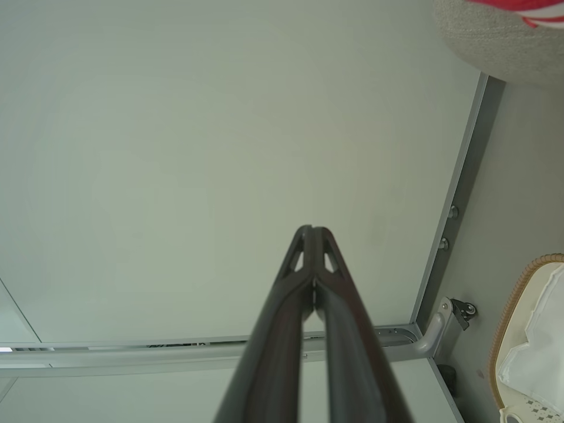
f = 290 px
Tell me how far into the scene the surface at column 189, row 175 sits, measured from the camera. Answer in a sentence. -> The surface at column 189, row 175 is at a depth of 0.648 m.
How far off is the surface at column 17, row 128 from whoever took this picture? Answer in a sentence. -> The surface at column 17, row 128 lies at roughly 0.591 m from the camera.
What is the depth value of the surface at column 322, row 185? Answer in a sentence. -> The camera is separated from the surface at column 322, row 185 by 0.665 m.
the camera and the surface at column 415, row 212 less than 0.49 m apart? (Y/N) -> N.
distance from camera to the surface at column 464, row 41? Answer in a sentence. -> The z-distance from the camera to the surface at column 464, row 41 is 0.255 m.
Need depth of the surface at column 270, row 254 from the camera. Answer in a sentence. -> The depth of the surface at column 270, row 254 is 0.754 m.
